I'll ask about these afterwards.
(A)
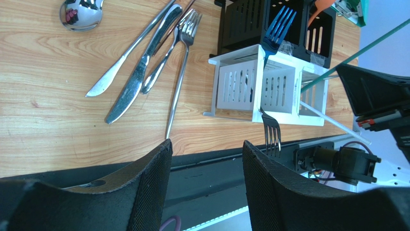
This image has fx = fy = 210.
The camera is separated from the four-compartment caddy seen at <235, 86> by 34.1 cm.
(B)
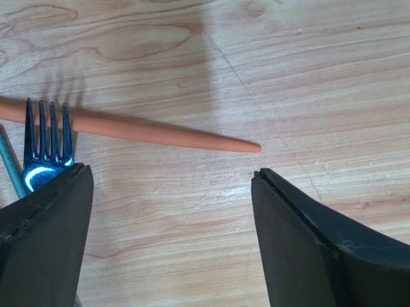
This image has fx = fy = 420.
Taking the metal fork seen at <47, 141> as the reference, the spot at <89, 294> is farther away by 4.6 cm.
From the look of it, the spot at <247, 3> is 19.0 cm from the camera.
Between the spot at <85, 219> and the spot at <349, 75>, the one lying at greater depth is the spot at <349, 75>.
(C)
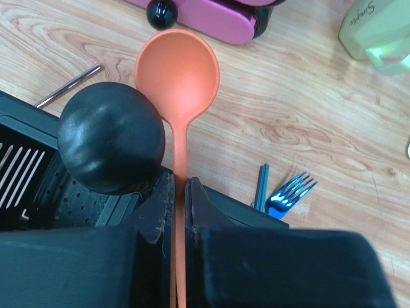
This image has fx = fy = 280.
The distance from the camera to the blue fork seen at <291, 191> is 30.6 cm.
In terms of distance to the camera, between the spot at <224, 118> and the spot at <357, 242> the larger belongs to the spot at <224, 118>.
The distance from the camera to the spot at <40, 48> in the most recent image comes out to 27.0 cm.
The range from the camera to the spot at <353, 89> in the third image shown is 33.0 cm.
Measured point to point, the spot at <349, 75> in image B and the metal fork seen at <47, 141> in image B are 15.2 cm apart.
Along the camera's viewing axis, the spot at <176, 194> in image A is 38.0 cm out.
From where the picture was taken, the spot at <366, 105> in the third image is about 33.2 cm away.
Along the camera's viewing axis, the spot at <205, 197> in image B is 22.5 cm out.
